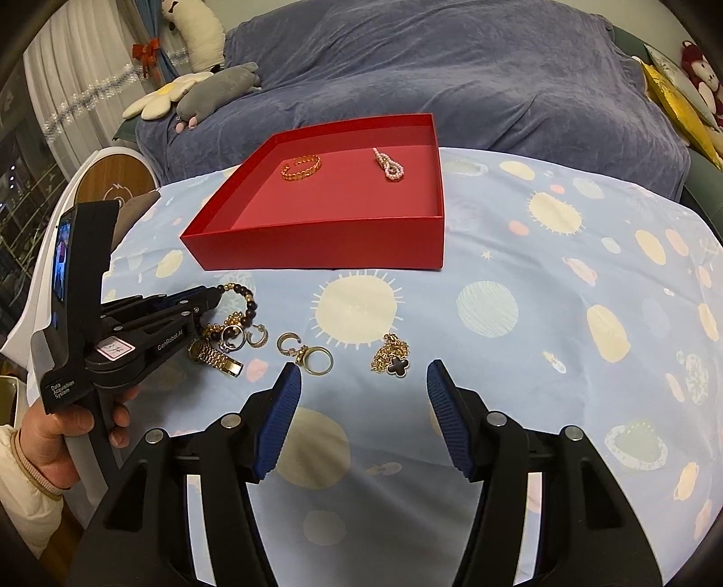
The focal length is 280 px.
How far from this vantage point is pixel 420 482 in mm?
122

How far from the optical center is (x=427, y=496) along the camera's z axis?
0.117 m

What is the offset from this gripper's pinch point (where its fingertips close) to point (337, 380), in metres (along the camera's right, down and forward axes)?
(-0.017, 0.019, 0.041)

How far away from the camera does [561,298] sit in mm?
171

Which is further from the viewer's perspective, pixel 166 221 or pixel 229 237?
pixel 166 221

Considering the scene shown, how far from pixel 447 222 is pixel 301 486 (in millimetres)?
235

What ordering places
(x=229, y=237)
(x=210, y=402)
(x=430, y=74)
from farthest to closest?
(x=430, y=74), (x=229, y=237), (x=210, y=402)

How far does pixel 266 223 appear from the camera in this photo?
290mm

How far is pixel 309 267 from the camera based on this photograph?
9.05 inches

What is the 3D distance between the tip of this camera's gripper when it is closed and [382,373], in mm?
43

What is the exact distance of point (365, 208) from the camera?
27.2cm

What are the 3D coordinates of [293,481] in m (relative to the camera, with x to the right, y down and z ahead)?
(-0.040, 0.109, 0.132)

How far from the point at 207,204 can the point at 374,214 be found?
181 mm

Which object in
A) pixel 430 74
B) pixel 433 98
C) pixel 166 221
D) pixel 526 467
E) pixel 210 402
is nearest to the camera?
pixel 526 467

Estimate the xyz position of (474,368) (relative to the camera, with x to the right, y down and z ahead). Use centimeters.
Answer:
(7.0, 4.7, 15.9)

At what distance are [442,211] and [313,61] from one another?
121.9 centimetres

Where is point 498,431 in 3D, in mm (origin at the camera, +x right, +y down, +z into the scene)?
(40, 41, 68)

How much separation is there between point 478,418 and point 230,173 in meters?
0.492

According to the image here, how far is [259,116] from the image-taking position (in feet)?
2.458

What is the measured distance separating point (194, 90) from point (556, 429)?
1.439m

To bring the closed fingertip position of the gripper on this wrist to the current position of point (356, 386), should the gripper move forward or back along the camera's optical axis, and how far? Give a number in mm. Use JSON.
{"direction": "forward", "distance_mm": 36}

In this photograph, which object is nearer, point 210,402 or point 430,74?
point 210,402

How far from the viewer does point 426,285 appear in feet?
0.667

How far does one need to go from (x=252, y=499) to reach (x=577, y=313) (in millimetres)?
254

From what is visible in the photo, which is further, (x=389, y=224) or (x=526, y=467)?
(x=389, y=224)

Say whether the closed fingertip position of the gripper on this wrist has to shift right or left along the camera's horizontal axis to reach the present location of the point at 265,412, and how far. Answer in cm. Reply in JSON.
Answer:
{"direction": "left", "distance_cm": 3.3}

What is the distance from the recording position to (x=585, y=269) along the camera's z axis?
0.596 feet
